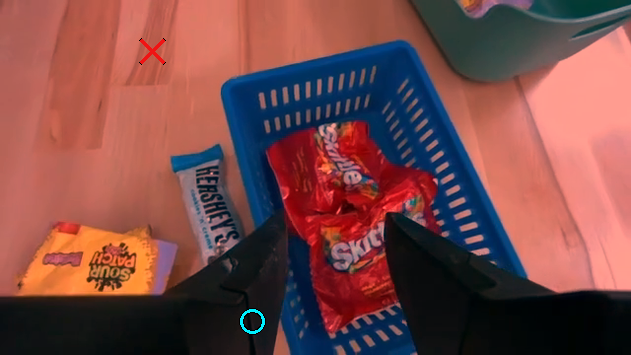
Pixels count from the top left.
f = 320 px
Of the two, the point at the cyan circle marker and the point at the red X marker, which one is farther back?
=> The point at the red X marker.
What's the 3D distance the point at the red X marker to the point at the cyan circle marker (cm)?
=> Approx. 24.1 cm.
